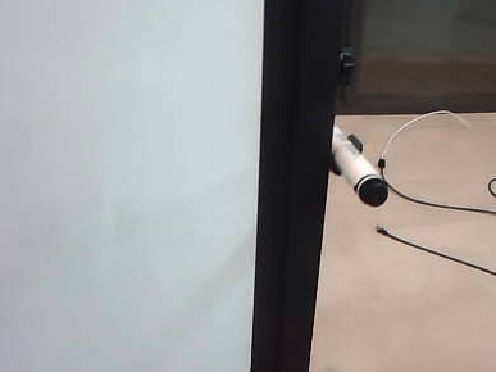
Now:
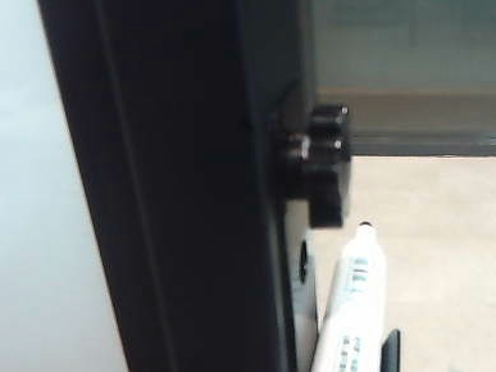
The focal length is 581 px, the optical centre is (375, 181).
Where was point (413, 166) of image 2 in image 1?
hidden
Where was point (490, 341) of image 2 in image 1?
hidden
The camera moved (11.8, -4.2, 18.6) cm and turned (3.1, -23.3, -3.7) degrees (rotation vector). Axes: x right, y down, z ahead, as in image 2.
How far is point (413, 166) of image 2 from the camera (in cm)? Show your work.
Same point in image 1: hidden, so can't triangulate
Estimated depth ≈ 216.8 cm
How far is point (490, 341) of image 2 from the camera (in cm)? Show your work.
Same point in image 1: hidden, so can't triangulate
Estimated depth ≈ 133.3 cm
